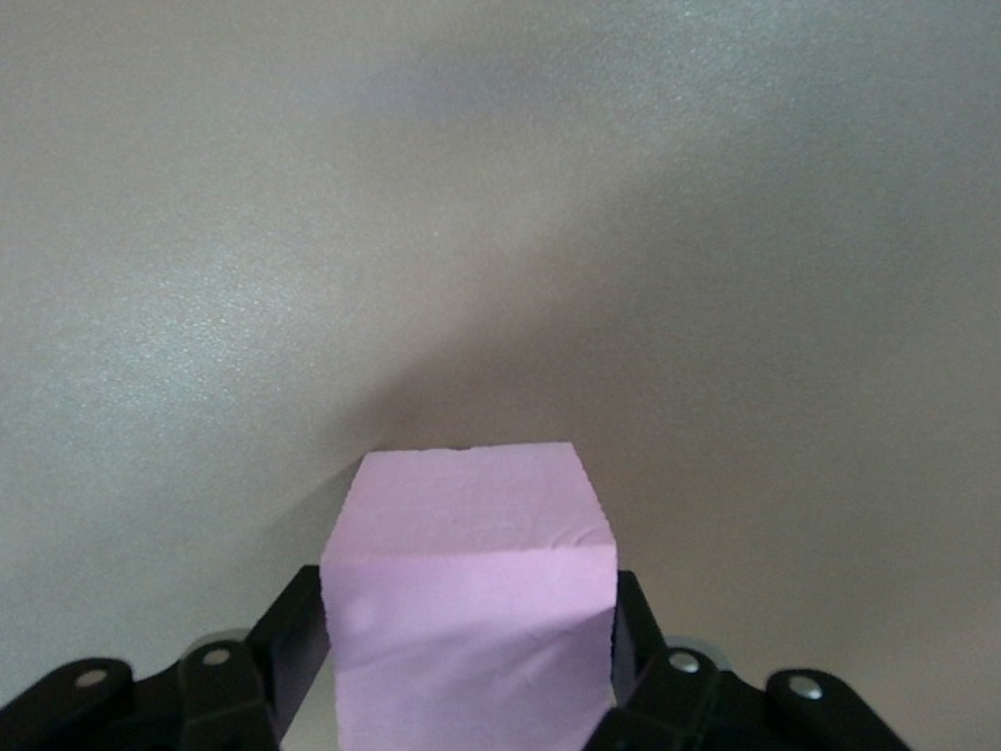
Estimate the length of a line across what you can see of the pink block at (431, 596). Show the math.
Physical size ≈ 6.2 cm
Edge pixels: (324, 596), (615, 596)
Size in pixels = 615 − 324 = 291 px
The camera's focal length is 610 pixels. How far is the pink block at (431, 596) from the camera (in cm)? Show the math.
Depth = focal length × physical size / size in pixels = 610 × 6.2 / 291 = 13.0 cm
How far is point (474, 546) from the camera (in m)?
0.129
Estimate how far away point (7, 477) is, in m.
0.177
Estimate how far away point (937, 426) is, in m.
0.192
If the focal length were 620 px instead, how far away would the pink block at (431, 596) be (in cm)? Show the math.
Depth = focal length × physical size / size in pixels = 620 × 6.2 / 291 = 13.2 cm
